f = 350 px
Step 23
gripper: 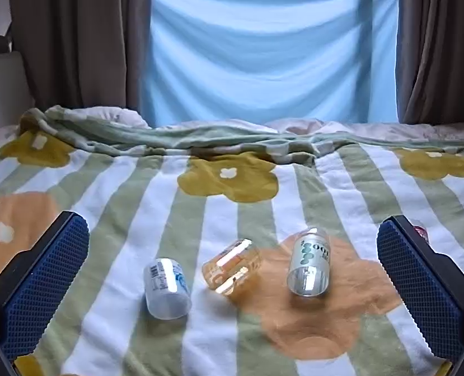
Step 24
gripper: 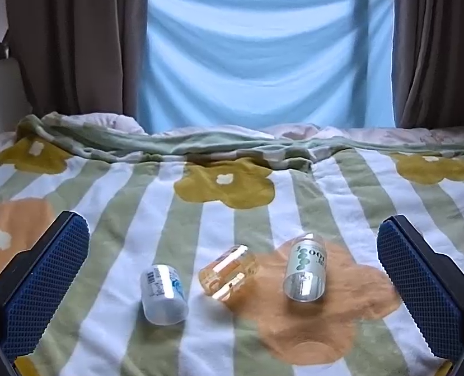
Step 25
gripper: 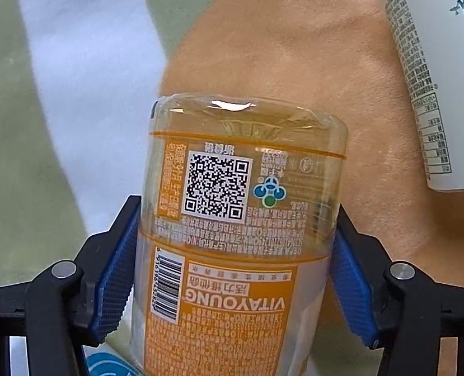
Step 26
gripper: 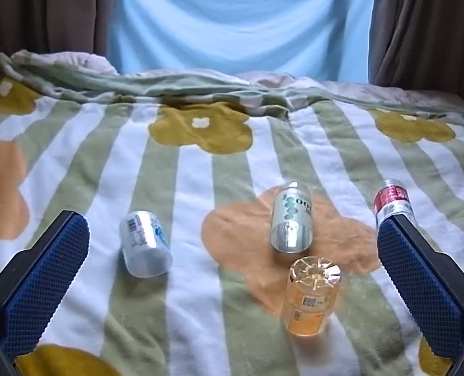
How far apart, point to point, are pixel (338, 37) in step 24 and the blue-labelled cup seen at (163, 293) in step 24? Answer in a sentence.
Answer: The actual distance between pixel (338, 37) in step 24 and the blue-labelled cup seen at (163, 293) in step 24 is close to 1.219 meters.
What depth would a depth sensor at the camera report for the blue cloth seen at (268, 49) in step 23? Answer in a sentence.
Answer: The photo places the blue cloth seen at (268, 49) in step 23 at a depth of 1.277 meters.
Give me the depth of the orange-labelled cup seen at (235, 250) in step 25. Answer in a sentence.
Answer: The estimated depth of the orange-labelled cup seen at (235, 250) in step 25 from the camera is 0.076 meters.
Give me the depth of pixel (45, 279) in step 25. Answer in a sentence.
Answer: Relative to the camera, pixel (45, 279) in step 25 sits at a depth of 0.074 meters.
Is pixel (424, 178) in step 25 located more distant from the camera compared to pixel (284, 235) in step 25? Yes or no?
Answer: Yes
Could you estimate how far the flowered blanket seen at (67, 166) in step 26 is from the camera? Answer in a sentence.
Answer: The flowered blanket seen at (67, 166) in step 26 is at a depth of 0.604 meters.
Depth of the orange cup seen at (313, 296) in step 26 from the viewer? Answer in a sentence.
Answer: From where the picture was taken, the orange cup seen at (313, 296) in step 26 is about 0.350 meters away.
